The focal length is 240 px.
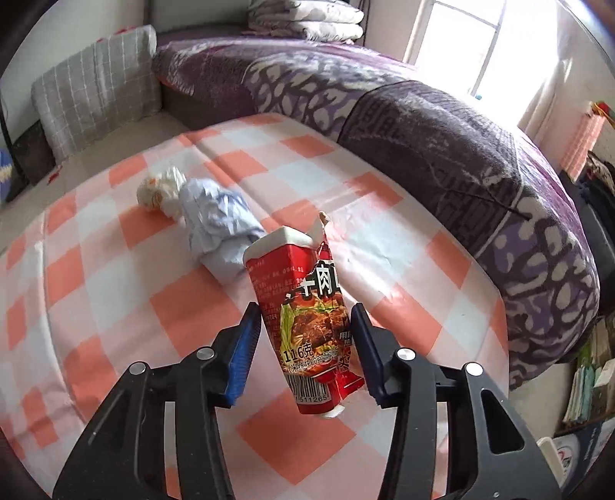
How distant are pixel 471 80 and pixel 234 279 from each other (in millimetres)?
2500

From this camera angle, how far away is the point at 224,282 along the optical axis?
0.161m

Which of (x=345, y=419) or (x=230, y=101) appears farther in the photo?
(x=230, y=101)

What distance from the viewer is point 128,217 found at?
190 millimetres

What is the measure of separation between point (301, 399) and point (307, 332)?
34mm

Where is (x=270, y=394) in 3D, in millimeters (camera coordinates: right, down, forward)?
(-24, 92, 131)

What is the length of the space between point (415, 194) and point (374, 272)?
159 millimetres

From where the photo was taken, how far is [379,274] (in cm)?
18.8

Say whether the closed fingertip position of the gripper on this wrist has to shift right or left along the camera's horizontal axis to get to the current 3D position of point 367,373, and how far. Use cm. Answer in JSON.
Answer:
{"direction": "right", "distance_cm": 2.2}

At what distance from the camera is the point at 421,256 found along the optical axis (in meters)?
0.213

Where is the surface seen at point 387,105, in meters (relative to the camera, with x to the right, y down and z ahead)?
(0.113, -0.205, 0.276)

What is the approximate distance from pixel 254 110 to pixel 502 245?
50.6cm

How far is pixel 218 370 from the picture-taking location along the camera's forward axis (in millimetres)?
72

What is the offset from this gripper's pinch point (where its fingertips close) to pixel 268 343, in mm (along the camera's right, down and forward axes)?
(-28, 26, 23)

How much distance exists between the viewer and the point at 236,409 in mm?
122

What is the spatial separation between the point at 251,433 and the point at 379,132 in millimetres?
357

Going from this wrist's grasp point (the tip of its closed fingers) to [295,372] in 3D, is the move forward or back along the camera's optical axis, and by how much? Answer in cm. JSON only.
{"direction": "back", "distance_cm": 3.4}

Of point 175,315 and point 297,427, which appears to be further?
point 175,315

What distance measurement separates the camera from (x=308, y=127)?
0.342 metres

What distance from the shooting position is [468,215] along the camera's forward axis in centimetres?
24.9

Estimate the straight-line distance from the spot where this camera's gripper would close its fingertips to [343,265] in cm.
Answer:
6.7

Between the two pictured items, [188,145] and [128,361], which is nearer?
[128,361]

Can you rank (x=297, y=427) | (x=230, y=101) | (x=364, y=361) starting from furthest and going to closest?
(x=230, y=101)
(x=297, y=427)
(x=364, y=361)

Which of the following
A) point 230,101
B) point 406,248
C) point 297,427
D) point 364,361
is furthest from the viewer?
point 230,101

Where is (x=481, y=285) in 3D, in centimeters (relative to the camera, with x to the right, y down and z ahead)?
(19.7, 3.9, 21.4)

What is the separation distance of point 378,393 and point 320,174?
0.777 feet

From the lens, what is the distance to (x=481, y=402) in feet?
0.152
